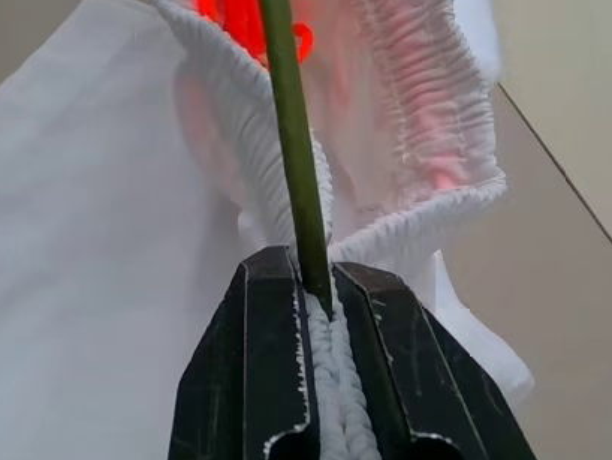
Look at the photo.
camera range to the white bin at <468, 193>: not in the image
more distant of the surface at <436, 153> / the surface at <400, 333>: the surface at <436, 153>
